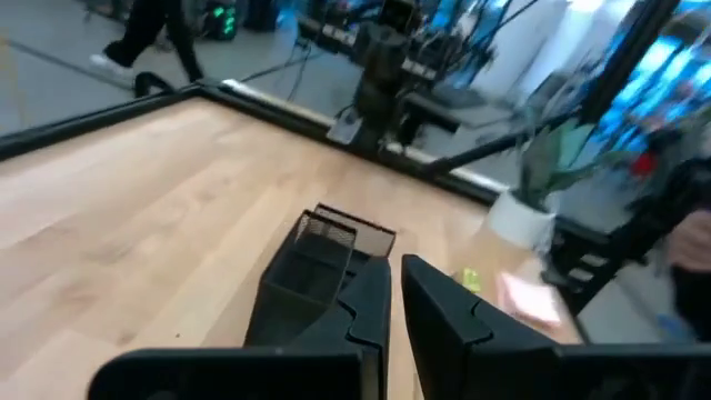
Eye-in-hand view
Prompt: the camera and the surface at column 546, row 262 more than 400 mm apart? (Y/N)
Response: Y

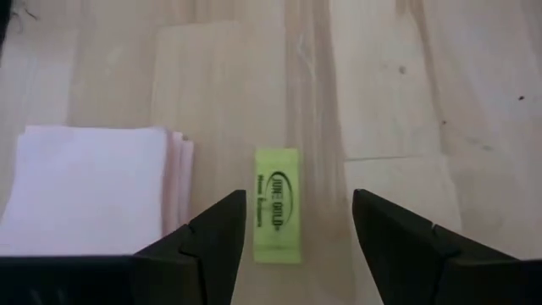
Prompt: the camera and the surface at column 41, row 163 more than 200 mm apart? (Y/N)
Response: N

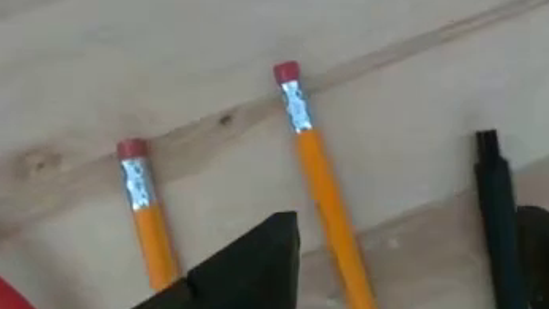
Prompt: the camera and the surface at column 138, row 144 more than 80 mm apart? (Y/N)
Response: Y

